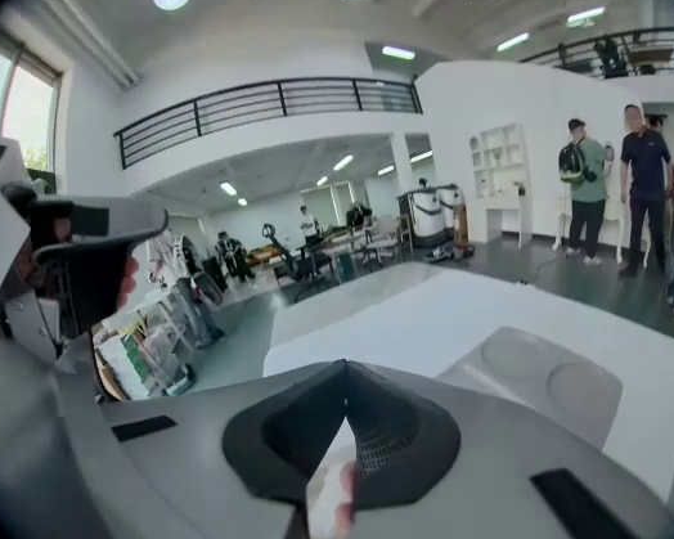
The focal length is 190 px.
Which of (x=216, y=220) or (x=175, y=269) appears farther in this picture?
(x=216, y=220)

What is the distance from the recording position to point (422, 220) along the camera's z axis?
307.0 centimetres

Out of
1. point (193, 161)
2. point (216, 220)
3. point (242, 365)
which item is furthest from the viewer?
point (216, 220)

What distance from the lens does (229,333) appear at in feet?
7.217

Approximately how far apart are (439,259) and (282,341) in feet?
8.441

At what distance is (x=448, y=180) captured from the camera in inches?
130.77

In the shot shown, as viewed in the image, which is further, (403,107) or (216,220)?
(216,220)

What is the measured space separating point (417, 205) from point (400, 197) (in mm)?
381

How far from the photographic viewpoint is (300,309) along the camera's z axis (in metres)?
0.710

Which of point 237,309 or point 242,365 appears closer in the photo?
point 242,365

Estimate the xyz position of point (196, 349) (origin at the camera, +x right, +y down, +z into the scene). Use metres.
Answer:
(-1.700, 0.948, 1.982)

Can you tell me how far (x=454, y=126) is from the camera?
271.7 cm

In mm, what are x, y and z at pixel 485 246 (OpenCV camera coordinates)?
(2322, -367, 2554)

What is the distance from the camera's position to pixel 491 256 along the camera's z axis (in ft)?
7.159

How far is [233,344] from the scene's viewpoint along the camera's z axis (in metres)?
1.950

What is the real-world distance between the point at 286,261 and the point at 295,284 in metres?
1.038

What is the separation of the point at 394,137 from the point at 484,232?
245.3cm

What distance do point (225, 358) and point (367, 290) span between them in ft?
5.907

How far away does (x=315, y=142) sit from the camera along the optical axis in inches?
120.33

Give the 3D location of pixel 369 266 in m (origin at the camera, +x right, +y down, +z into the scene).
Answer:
(0.514, -0.041, 3.016)

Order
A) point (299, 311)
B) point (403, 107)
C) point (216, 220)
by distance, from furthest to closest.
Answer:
point (216, 220) → point (403, 107) → point (299, 311)

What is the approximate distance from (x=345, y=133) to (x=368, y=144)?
1550mm

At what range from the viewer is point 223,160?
262.8 cm
